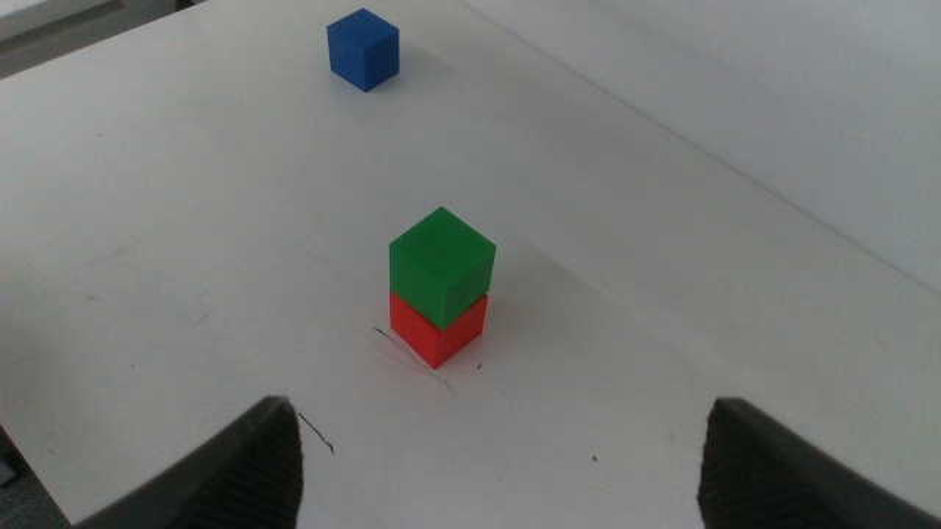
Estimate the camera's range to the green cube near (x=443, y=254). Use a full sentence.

The green cube near (x=443, y=254) sits 42 centimeters from the camera.

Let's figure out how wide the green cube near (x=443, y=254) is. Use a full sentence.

The width of the green cube near (x=443, y=254) is 7 centimeters.

